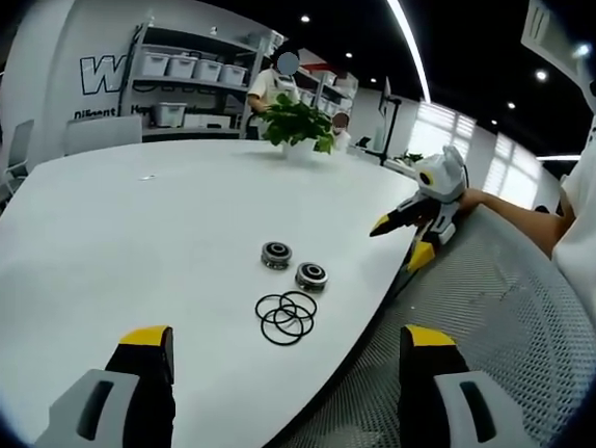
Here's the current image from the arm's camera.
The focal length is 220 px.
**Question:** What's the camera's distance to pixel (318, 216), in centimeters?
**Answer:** 48.5 centimeters from the camera.

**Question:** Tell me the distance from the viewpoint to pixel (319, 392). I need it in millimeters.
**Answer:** Somewhere near 153 millimeters.

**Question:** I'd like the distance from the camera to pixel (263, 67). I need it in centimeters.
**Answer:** I'd estimate 263.8 centimeters.

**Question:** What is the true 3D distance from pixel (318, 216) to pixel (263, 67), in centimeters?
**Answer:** Around 321.5 centimeters.

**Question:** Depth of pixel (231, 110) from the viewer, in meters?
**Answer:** Maybe 2.700 meters.

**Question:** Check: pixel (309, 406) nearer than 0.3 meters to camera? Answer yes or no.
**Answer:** Yes.

